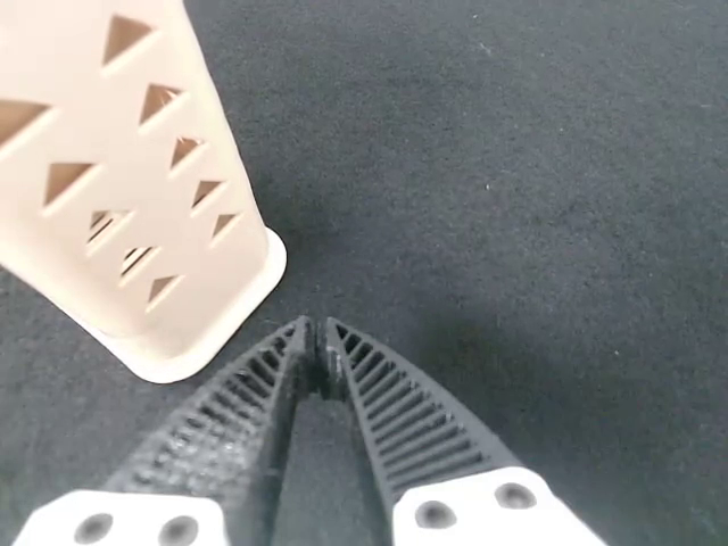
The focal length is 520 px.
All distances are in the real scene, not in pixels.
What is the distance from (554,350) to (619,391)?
0.022m

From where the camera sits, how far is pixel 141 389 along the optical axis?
177 millimetres

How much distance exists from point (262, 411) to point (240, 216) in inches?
3.02

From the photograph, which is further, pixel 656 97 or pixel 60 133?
pixel 656 97

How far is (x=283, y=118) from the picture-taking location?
0.234 metres

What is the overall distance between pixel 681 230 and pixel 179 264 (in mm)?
176

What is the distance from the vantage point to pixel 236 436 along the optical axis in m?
0.090

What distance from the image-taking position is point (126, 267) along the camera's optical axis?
13.1cm

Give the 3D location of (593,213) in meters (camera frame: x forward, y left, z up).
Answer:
(0.197, -0.090, 0.020)

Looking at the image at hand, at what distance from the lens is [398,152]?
0.219 meters

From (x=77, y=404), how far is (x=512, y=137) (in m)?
0.194

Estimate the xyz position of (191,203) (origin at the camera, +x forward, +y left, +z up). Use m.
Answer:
(0.138, 0.044, 0.017)

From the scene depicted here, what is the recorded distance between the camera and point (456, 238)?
0.196 m

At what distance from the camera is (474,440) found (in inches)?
3.51

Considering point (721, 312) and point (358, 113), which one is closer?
point (721, 312)

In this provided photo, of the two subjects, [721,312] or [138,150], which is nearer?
[138,150]

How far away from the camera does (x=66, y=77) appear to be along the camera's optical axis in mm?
95
